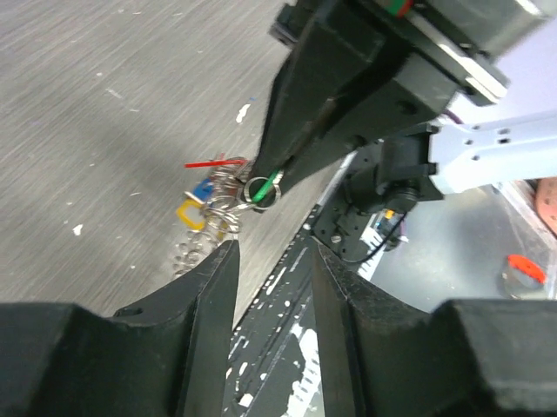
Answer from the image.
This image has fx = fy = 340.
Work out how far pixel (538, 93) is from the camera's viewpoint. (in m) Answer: 0.550 m
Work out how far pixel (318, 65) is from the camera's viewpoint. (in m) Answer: 0.120 m
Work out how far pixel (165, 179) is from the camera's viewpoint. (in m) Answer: 0.380 m
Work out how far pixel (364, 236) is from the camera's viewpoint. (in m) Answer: 0.492 m
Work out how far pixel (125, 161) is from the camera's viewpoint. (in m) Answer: 0.364 m
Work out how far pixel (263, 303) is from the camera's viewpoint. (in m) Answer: 0.403 m
